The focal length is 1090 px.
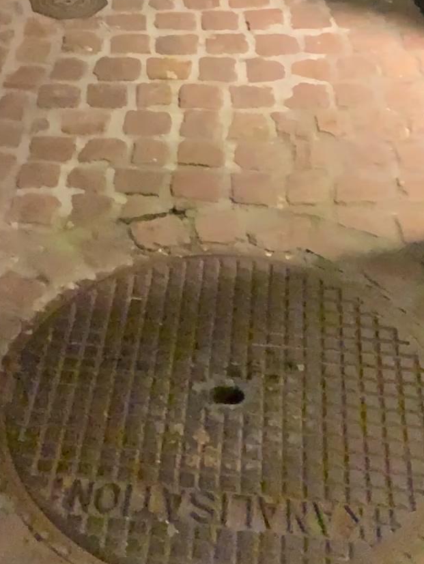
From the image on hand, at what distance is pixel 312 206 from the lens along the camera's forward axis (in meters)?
2.09

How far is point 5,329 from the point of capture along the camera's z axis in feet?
5.97

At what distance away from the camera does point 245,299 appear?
6.25 feet

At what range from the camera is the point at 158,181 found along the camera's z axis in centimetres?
214

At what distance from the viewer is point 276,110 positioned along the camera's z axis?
2.33m

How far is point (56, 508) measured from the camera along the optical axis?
61.4 inches

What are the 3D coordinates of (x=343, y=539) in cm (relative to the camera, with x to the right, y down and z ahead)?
(18, 35, 154)

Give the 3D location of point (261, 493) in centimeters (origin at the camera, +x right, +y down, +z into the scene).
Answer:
(7, 30, 160)

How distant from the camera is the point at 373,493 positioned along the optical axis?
160 cm

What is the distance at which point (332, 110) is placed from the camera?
234 centimetres

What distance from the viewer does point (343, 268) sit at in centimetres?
197
